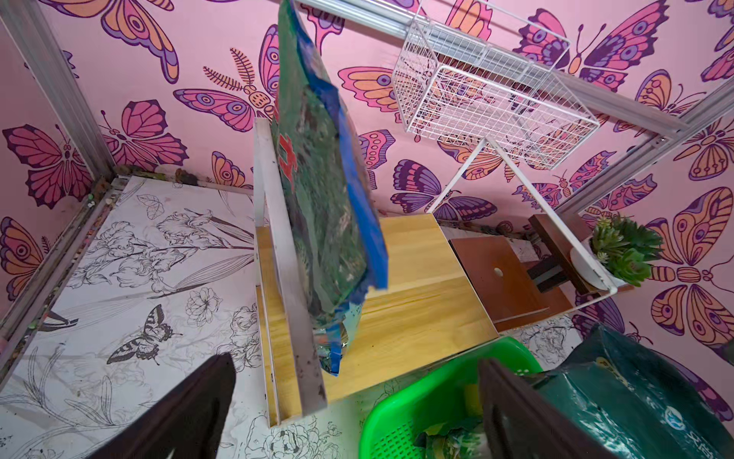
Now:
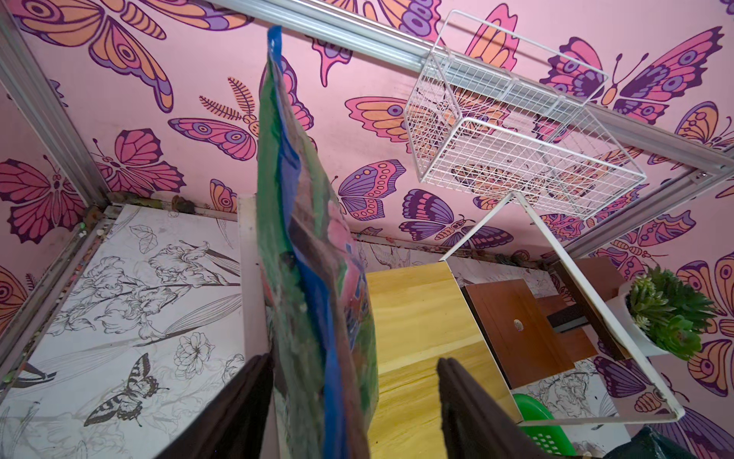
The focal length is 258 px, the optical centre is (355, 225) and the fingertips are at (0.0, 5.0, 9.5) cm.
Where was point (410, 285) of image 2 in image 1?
[400, 231]
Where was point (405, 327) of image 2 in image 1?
[396, 262]
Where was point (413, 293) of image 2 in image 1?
[403, 237]
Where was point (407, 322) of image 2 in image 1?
[398, 258]
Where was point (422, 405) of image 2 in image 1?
[412, 321]
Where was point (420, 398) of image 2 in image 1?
[410, 316]
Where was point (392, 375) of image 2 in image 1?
[383, 298]
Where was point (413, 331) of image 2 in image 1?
[403, 265]
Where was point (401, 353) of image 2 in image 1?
[392, 282]
